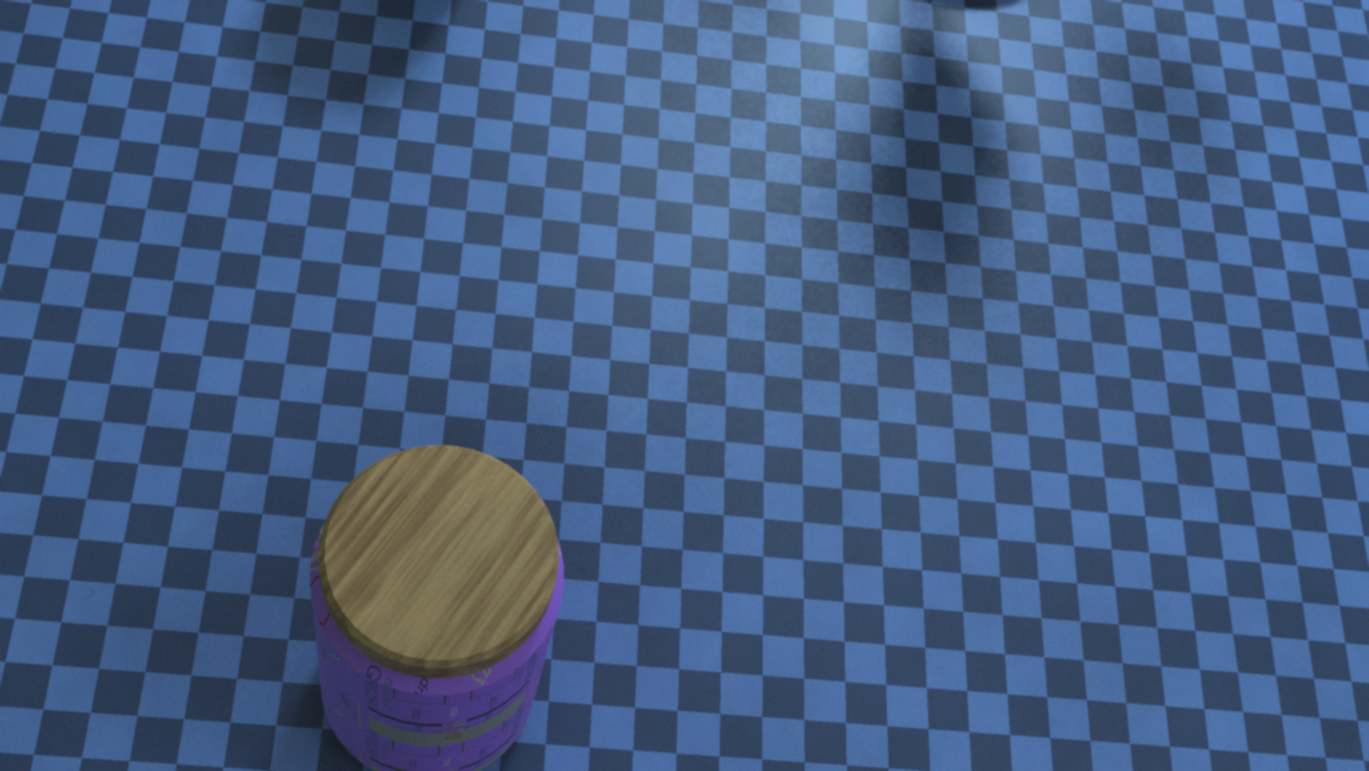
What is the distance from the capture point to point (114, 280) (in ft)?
2.405

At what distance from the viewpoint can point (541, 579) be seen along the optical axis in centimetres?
54.9

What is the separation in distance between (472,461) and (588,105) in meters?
0.298

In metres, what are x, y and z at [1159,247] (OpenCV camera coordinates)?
(0.233, -0.068, 0.831)

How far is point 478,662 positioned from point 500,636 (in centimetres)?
1.1

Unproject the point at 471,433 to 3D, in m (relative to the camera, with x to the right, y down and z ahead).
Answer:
(-0.091, 0.021, 0.727)

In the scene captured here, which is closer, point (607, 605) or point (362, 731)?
point (362, 731)

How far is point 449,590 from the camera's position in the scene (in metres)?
0.543

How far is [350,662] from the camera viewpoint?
547 mm

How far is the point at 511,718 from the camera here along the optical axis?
61.8 centimetres

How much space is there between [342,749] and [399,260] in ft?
0.730

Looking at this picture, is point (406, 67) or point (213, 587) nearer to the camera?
point (213, 587)

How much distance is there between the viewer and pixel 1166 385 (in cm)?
79.5

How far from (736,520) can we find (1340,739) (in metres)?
0.276

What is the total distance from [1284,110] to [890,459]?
0.312 meters

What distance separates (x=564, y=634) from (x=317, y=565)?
159mm

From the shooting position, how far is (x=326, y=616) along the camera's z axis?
55.0 centimetres

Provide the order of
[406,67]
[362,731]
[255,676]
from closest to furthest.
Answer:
[362,731], [255,676], [406,67]

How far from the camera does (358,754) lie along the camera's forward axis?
0.643 metres

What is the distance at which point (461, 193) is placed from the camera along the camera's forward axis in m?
0.781

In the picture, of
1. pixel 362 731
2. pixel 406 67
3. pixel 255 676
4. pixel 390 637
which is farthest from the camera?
pixel 406 67

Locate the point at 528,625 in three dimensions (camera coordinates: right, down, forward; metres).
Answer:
(-0.050, 0.077, 0.543)
